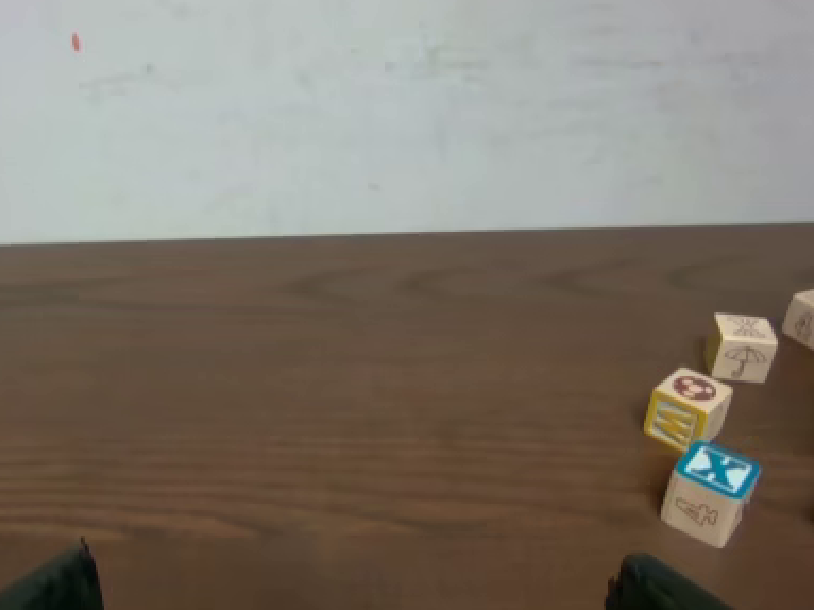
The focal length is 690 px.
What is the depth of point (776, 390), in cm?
40.2
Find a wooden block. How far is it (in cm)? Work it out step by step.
Pixel: (740, 349)
Edges: (738, 379), (744, 317)
Size in the image = sqrt((744 - 738)^2 + (379 - 317)^2) = 62 px
Real size ≈ 3.6 cm
Distance from the camera = focal length * real size / size in the image = 690 * 3.6 / 62 = 40.1 cm
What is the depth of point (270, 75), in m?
0.539
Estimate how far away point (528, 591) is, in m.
0.289
